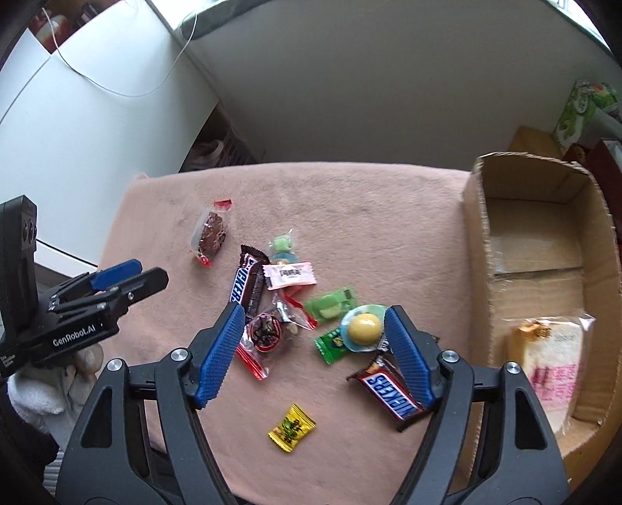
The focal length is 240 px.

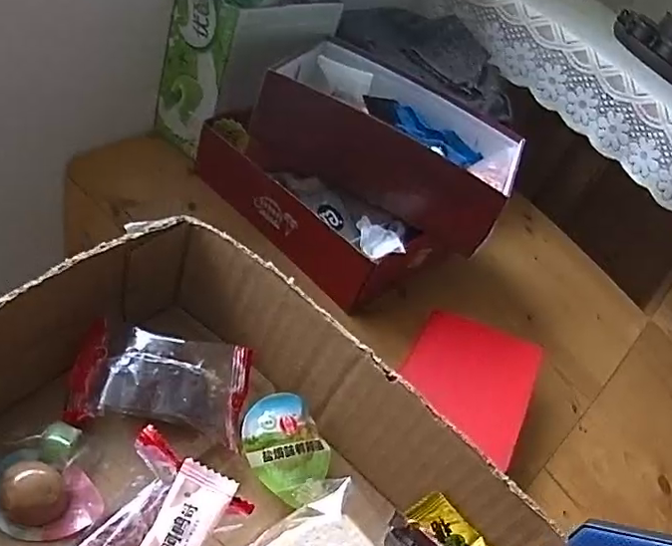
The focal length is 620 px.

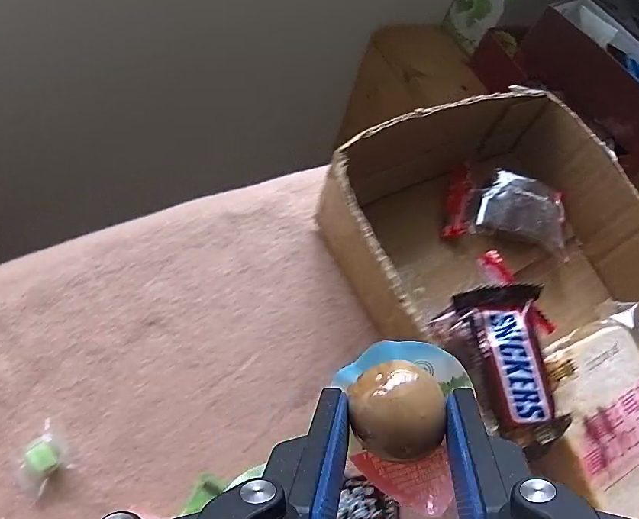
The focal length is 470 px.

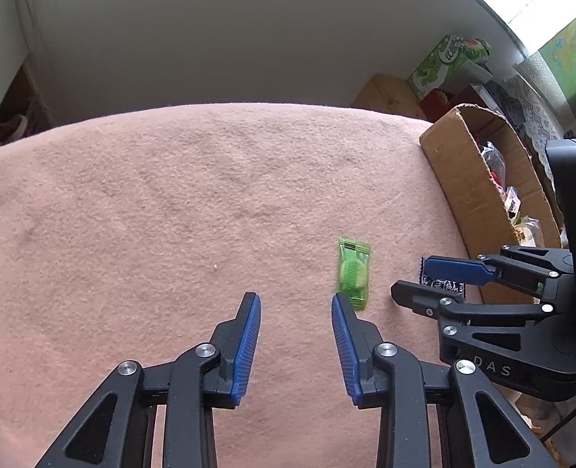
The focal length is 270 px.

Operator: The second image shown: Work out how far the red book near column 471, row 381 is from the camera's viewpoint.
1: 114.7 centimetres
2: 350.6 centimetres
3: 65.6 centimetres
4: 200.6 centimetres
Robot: 3
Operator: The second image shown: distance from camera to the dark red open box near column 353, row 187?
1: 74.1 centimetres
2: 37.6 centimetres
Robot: 1
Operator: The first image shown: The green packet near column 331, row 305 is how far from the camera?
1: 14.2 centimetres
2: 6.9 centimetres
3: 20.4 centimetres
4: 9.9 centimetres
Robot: 3
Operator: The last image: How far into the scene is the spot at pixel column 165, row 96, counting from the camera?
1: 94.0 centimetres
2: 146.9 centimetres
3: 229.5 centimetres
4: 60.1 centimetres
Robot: 4
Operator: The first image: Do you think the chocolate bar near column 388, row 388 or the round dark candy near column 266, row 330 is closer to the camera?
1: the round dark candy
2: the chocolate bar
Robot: 2
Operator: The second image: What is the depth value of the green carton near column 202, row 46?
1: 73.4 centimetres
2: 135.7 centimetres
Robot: 1
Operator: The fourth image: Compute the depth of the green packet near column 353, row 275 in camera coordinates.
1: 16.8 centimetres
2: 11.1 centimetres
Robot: 1
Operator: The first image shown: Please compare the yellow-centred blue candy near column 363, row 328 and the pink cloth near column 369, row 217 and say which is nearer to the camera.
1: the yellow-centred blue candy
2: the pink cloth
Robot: 1
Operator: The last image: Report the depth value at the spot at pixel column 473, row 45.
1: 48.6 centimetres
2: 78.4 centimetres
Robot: 1
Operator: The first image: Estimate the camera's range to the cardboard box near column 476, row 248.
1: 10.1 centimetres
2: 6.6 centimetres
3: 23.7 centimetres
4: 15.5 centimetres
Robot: 4
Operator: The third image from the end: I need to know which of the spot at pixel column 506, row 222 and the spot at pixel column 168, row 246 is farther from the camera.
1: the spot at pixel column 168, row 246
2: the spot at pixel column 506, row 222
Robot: 2
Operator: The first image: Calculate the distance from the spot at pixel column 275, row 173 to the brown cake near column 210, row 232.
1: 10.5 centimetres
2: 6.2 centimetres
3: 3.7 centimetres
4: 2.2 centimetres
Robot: 1
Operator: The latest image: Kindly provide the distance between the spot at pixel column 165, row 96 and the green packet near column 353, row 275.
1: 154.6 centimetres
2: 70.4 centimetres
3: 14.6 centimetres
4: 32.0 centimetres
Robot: 2
